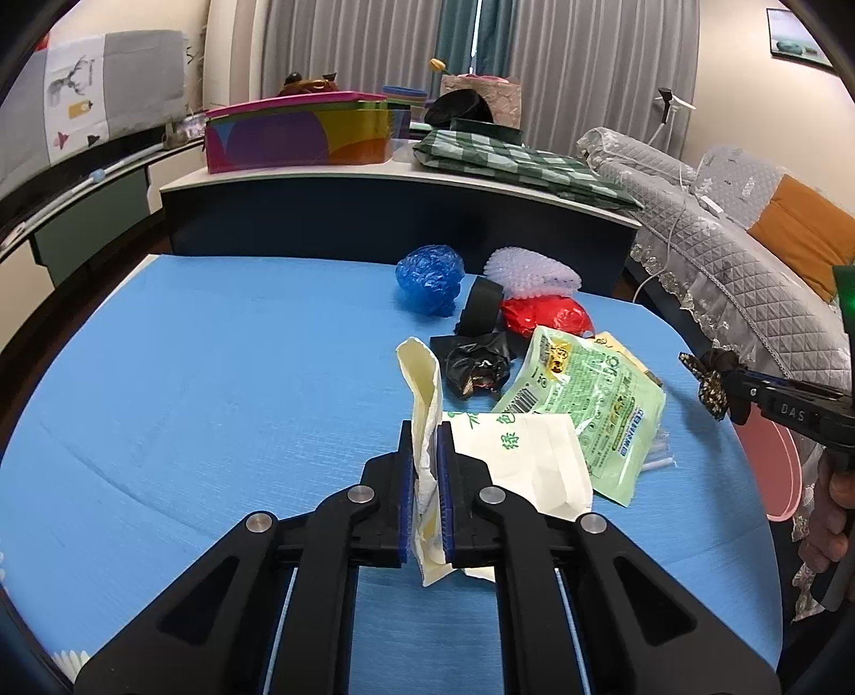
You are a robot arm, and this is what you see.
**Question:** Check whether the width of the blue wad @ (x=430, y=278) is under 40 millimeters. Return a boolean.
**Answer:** False

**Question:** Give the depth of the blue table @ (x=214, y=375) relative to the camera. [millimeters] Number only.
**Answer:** 209

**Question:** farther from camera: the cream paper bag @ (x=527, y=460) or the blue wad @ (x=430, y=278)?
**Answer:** blue wad

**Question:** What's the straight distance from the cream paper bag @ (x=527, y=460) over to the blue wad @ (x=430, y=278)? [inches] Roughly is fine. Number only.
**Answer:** 6

